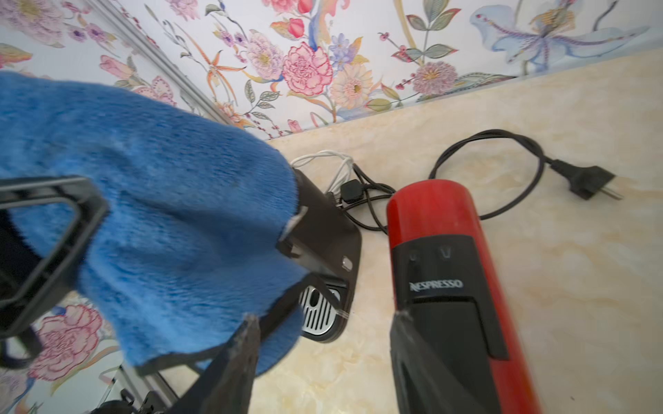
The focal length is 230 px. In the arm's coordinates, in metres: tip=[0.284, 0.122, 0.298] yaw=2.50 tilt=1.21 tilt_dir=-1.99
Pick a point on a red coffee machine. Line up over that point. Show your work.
Red coffee machine: at (437, 229)
Going straight down, the gripper lands at: (442, 380)
Gap right in the picture ~ 0.050 m (measured in the arm's xy plane; from this camera angle, the point appears left of the landing spot)
Gap up in the picture ~ 0.076 m
Picture right, in the arm's axes = (cos(yaw), sin(yaw)) = (cos(2.50), sin(2.50)) = (-0.801, 0.598)
Picture up, in the arm's axes = (-sin(yaw), cos(yaw)) = (-0.598, -0.801)
Move = gap right * picture right + gap up * picture up = 0.050 * (-0.801, 0.598) + 0.076 * (-0.598, -0.801) = (-0.085, -0.031) m
Target = tip + move = (0.284, 0.122) + (-0.085, -0.031) = (0.199, 0.091) m
Length of the move = sqrt((-0.085)**2 + (-0.031)**2) = 0.090 m
Lined up before the move (within 0.02 m)? 0.090 >= 0.02, so no
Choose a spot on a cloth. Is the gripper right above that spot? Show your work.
Cloth: at (161, 215)
Going straight down, the gripper lands at: (442, 380)
Gap right in the picture ~ -0.049 m
Gap up in the picture ~ 0.036 m
Picture right, in the arm's axes = (cos(yaw), sin(yaw)) = (cos(2.50), sin(2.50)) = (-0.801, 0.598)
Picture up, in the arm's axes = (-sin(yaw), cos(yaw)) = (-0.598, -0.801)
Move = gap right * picture right + gap up * picture up = -0.049 * (-0.801, 0.598) + 0.036 * (-0.598, -0.801) = (0.018, -0.058) m
Target = tip + move = (0.284, 0.122) + (0.018, -0.058) = (0.302, 0.064) m
Length of the move = sqrt(0.018**2 + (-0.058)**2) = 0.061 m
Lined up (within 0.02 m)? 0.061 >= 0.02, so no
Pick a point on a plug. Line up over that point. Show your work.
Plug: at (580, 179)
Going straight down, the gripper lands at: (442, 380)
Gap right in the picture ~ 0.219 m
Gap up in the picture ~ 0.180 m
Picture right, in the arm's axes = (cos(yaw), sin(yaw)) = (cos(2.50), sin(2.50)) = (-0.801, 0.598)
Picture up, in the arm's axes = (-sin(yaw), cos(yaw)) = (-0.598, -0.801)
Move = gap right * picture right + gap up * picture up = 0.219 * (-0.801, 0.598) + 0.180 * (-0.598, -0.801) = (-0.283, -0.013) m
Target = tip + move = (0.284, 0.122) + (-0.283, -0.013) = (0.001, 0.109) m
Length of the move = sqrt((-0.283)**2 + (-0.013)**2) = 0.283 m
Lined up before the move (within 0.02 m)? 0.283 >= 0.02, so no
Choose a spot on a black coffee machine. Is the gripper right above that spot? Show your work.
Black coffee machine: at (322, 236)
Going straight down, the gripper lands at: (442, 380)
Gap right in the picture ~ -0.099 m
Gap up in the picture ~ 0.152 m
Picture right, in the arm's axes = (cos(yaw), sin(yaw)) = (cos(2.50), sin(2.50)) = (-0.801, 0.598)
Picture up, in the arm's axes = (-sin(yaw), cos(yaw)) = (-0.598, -0.801)
Move = gap right * picture right + gap up * picture up = -0.099 * (-0.801, 0.598) + 0.152 * (-0.598, -0.801) = (-0.012, -0.181) m
Target = tip + move = (0.284, 0.122) + (-0.012, -0.181) = (0.272, -0.059) m
Length of the move = sqrt((-0.012)**2 + (-0.181)**2) = 0.181 m
Lined up (within 0.02 m)? 0.181 >= 0.02, so no
